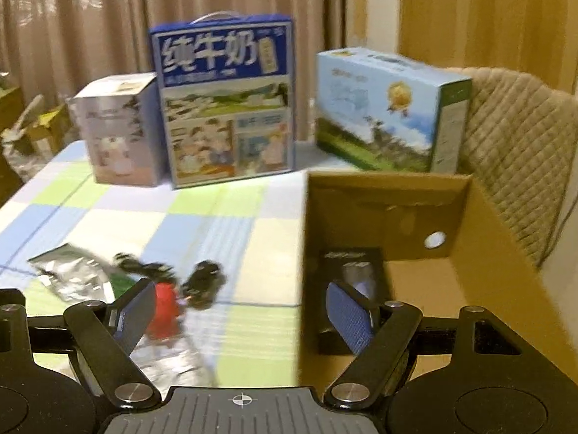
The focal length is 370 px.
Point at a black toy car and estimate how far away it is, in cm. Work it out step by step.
Location: (199, 291)
Edges: (189, 305), (218, 264)
Apparent span = √((218 - 189)² + (305 - 264)²) = 50 px
Real span ≈ 6.2 cm
Distance = focal length × real span / apparent span = 370 × 6.2 / 50 = 45.9 cm
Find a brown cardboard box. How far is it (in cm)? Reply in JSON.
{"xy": [386, 210], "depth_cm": 42.1}
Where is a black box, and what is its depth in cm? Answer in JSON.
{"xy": [359, 266], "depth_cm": 39.3}
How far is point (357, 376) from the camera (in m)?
0.062
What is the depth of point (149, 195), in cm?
63.7
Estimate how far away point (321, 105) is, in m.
0.703
